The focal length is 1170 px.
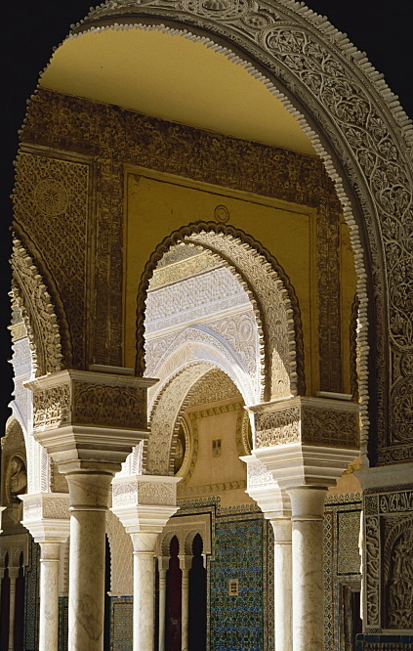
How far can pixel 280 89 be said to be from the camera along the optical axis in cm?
481

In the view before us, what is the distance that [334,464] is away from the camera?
784 cm

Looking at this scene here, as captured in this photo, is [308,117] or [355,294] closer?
[308,117]

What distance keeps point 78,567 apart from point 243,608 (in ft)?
26.2

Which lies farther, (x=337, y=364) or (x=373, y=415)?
(x=337, y=364)

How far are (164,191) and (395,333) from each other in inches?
124

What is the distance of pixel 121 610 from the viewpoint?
652 inches

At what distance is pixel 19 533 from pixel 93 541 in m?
12.2

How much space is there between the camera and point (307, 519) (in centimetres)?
762

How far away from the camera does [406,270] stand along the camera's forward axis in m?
4.73

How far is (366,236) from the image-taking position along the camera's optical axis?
15.8 feet

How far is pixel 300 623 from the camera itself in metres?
7.31

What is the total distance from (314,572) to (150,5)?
4.21 metres

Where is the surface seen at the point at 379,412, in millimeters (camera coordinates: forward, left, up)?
(4699, -700, -349)

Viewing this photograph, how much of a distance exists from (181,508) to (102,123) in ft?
31.0

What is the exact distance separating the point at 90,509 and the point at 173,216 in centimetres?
196

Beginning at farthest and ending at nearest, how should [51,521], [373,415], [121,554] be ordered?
[121,554]
[51,521]
[373,415]

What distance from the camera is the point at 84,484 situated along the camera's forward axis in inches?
278

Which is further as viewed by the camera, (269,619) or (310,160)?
(269,619)

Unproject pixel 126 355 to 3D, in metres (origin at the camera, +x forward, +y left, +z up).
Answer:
(7.15, 0.49, -0.18)

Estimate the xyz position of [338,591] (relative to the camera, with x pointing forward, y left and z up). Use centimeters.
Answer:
(1329, -152, -307)

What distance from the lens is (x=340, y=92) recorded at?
4.70 m

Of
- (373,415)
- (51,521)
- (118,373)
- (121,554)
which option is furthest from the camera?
(121,554)
